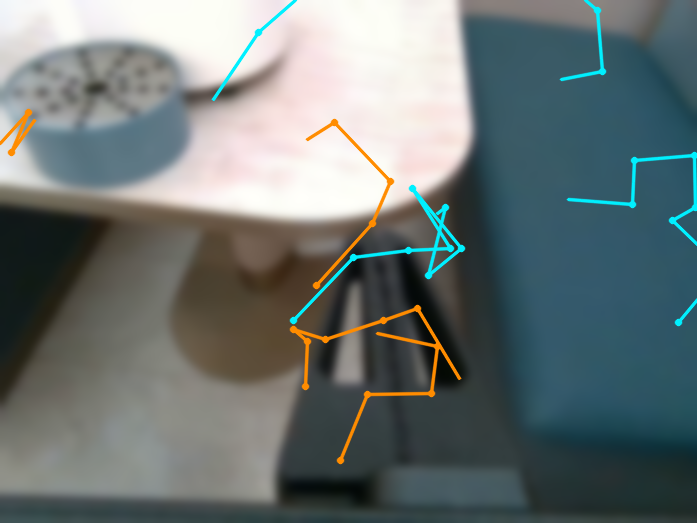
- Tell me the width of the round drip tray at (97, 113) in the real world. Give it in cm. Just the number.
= 11
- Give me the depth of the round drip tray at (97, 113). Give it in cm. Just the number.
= 32
